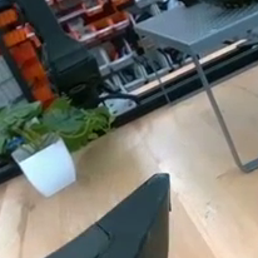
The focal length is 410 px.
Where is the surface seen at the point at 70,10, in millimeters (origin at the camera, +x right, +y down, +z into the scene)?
(-318, -663, 2304)

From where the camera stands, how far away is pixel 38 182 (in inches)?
23.00

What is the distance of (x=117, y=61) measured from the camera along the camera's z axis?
92.64 inches

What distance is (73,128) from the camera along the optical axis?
0.571 metres

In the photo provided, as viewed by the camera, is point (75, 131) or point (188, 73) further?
point (188, 73)

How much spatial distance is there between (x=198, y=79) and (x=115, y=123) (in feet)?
0.566

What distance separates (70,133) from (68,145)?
143mm

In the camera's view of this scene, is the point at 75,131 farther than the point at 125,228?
Yes

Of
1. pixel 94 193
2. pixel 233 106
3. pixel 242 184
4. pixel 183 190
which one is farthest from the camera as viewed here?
pixel 233 106

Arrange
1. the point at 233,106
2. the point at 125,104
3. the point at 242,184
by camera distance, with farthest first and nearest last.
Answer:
the point at 125,104, the point at 233,106, the point at 242,184

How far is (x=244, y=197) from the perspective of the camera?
39.7 cm

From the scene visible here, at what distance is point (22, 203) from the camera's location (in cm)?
62.6

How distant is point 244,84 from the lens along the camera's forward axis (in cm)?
66.9

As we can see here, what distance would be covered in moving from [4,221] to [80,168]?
0.132 meters

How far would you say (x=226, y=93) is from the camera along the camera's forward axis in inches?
26.42

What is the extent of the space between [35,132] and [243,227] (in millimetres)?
324

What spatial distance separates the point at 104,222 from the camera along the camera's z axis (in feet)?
0.250

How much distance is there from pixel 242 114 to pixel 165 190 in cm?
49.9

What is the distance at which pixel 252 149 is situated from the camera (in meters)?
0.470

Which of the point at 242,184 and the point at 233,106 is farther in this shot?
the point at 233,106

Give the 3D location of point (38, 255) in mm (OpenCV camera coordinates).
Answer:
(-99, 142, 470)

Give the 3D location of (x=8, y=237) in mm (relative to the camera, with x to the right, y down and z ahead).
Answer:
(-152, 138, 544)

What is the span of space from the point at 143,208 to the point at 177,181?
0.408 metres
